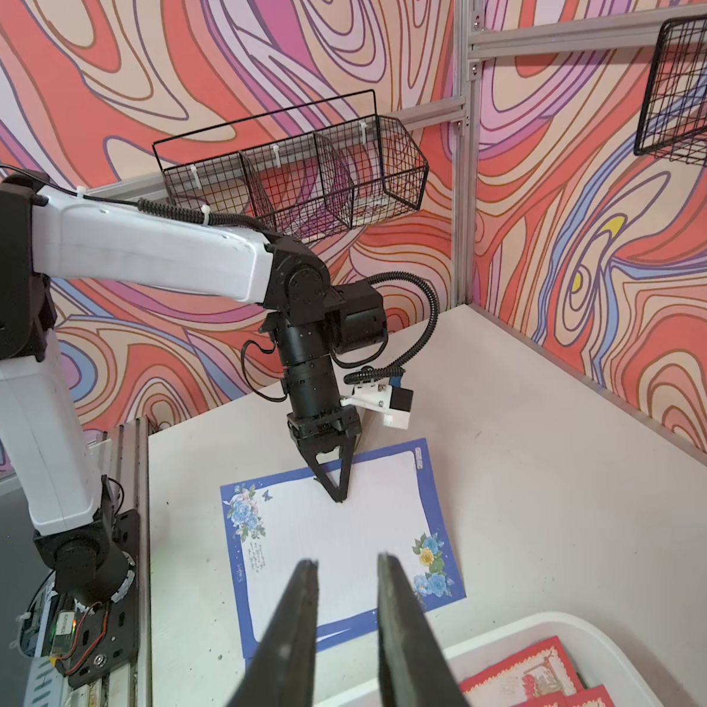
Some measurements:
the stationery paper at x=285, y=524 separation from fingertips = 16.9 in
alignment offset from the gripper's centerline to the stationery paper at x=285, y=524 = 3.3 in to the left, 12.1 in down
